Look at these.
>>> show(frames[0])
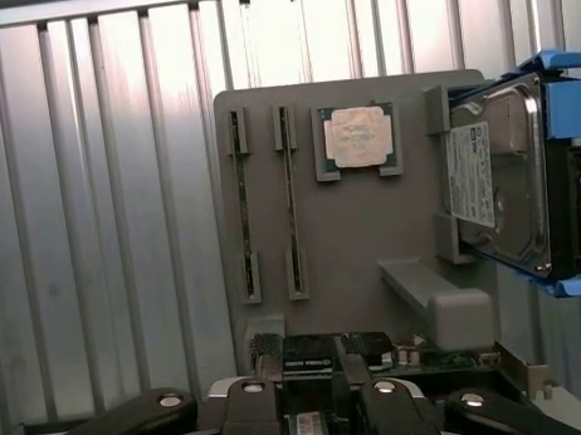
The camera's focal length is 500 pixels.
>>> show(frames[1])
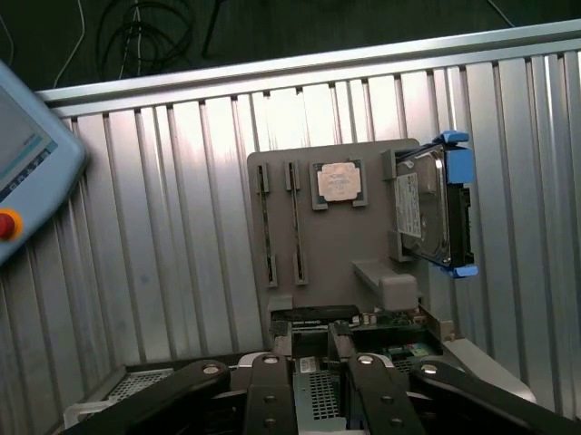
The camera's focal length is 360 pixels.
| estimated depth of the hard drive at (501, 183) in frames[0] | 10.8 inches |
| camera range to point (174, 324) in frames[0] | 15.6 inches |
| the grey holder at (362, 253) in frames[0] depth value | 15.1 inches |
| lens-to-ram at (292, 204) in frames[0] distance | 14.6 inches |
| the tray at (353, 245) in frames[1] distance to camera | 17.0 inches |
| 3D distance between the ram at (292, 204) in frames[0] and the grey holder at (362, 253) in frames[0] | 2.6 inches |
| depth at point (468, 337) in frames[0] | 9.9 inches |
